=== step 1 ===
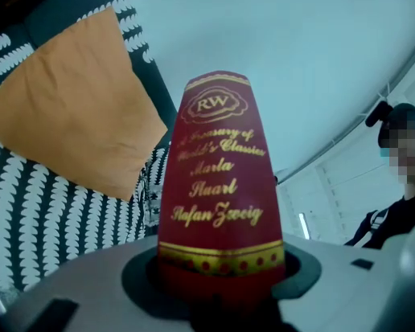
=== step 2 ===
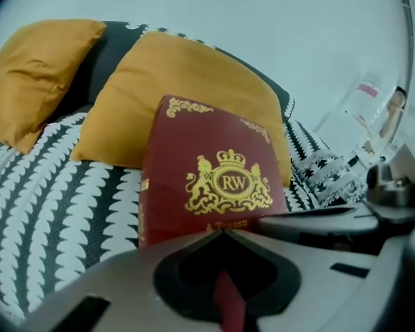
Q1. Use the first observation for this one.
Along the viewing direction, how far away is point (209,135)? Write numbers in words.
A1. Eight centimetres

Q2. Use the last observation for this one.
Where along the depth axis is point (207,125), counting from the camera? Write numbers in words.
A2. Fourteen centimetres

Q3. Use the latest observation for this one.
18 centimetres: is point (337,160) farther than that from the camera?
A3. Yes

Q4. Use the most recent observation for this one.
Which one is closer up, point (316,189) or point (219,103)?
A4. Point (219,103)

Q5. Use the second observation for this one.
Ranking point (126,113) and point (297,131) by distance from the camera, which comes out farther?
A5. Point (297,131)

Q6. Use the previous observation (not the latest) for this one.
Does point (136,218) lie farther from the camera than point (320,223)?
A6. No

